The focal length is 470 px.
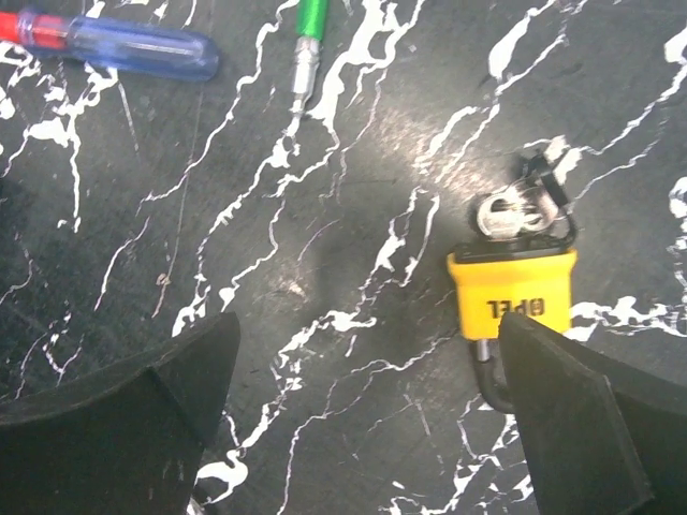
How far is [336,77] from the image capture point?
0.675 ft

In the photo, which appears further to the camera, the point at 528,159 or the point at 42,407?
the point at 528,159

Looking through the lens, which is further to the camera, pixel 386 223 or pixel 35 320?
pixel 35 320

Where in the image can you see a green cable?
(310, 21)

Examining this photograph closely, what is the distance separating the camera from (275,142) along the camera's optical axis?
8.39 inches

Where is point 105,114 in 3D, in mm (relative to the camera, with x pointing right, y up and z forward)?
(-110, 66, 222)

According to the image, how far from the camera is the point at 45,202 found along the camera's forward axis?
23.2cm

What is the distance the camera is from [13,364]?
24.6 centimetres

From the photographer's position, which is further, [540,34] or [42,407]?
[540,34]

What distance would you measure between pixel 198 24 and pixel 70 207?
0.106 metres

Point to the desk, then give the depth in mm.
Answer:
[348,161], 210 mm

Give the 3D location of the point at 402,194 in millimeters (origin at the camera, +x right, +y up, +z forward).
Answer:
(27, 28, 208)

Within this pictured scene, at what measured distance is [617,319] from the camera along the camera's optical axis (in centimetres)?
20.1

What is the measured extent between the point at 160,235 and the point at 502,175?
161 millimetres

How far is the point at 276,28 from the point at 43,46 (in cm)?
10.0

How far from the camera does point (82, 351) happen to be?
0.786 ft

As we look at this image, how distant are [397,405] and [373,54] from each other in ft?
0.527

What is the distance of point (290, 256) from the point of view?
0.219 m

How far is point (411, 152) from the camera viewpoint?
20.5 cm
